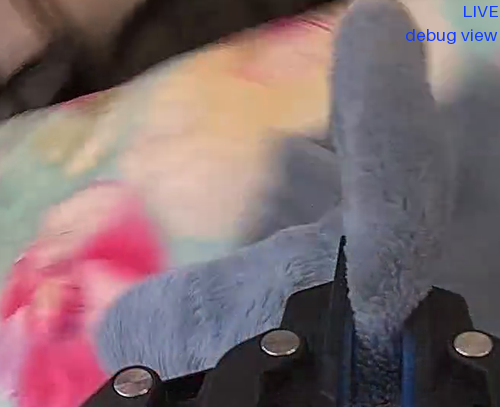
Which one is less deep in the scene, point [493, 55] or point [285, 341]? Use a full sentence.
In the comparison between point [493, 55] and point [285, 341], the closer to the camera is point [285, 341].
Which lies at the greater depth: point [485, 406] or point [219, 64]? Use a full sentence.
Depth comparison of point [485, 406] and point [219, 64]: the farther is point [219, 64].
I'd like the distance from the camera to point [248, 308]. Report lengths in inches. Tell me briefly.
From the lens, point [248, 308] is about 5.9 in away.
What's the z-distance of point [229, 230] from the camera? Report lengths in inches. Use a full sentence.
As far as I can tell, point [229, 230] is 11.4 in from the camera.
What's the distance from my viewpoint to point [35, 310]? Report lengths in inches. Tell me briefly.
The range from the camera to point [35, 310] is 12.8 in.
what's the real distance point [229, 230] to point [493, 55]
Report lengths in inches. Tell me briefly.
Between point [229, 230] and point [493, 55], the distance is 8.0 in.
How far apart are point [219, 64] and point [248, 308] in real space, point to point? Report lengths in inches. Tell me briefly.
The 3D distance between point [219, 64] and point [248, 308] comes to 10.2 in.
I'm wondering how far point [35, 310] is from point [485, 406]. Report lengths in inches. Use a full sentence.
The actual distance between point [485, 406] and point [35, 310] is close to 13.1 in.
